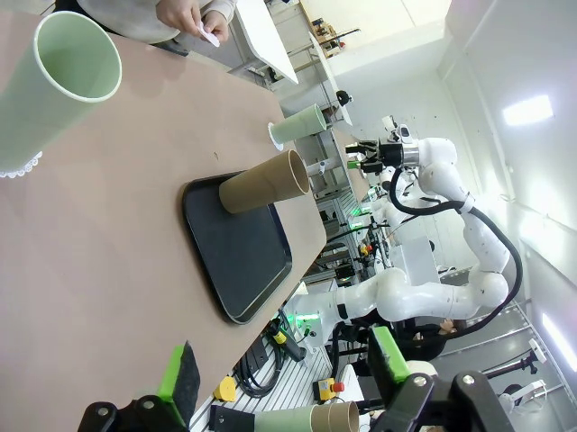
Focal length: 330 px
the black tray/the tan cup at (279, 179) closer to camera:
the tan cup
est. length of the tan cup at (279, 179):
17.2 cm
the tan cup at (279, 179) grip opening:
7.1 cm
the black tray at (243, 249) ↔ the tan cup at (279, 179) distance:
17.3 cm
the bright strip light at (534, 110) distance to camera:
238.1 cm
